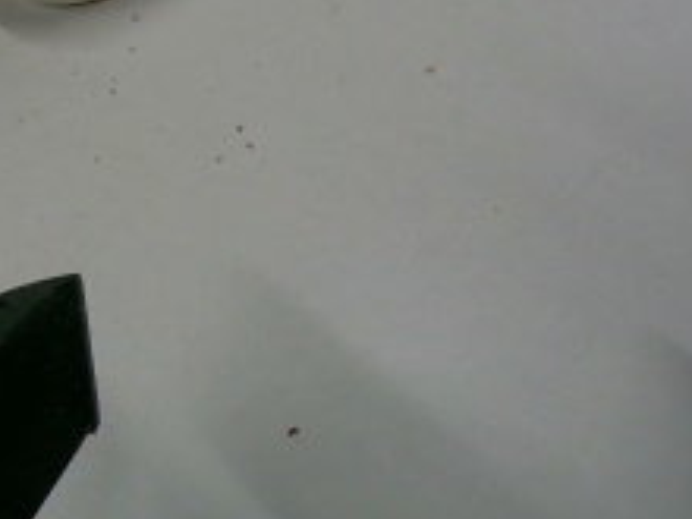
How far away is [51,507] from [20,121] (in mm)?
97

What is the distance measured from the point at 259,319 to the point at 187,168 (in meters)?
0.043

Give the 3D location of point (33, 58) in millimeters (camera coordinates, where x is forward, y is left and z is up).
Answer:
(179, 82, 53)

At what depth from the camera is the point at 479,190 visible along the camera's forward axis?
0.132 metres

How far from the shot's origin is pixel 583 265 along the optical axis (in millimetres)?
120

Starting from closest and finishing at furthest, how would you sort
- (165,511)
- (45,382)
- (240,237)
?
(45,382) < (165,511) < (240,237)

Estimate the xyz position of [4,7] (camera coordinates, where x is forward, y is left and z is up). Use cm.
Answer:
(19.4, 9.7, 7.2)

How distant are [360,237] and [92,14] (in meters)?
0.108

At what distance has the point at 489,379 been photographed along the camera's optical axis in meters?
0.112

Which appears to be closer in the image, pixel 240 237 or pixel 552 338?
pixel 552 338

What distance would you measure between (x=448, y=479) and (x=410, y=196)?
2.15 inches

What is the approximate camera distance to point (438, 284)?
0.123 m

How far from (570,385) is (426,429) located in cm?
2.4

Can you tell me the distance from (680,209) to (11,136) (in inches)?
5.86

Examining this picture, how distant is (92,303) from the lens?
134 millimetres

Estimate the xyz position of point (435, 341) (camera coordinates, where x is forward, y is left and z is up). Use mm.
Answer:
(117, -15, -14)

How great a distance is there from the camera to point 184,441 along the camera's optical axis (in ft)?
0.382

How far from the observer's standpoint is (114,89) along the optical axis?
0.548ft

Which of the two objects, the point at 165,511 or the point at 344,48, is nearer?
the point at 165,511

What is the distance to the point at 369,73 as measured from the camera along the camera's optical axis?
0.505ft

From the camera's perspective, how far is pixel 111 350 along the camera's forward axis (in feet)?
0.421

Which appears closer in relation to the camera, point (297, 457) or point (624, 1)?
point (297, 457)

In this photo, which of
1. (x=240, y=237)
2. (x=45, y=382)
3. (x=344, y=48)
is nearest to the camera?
(x=45, y=382)
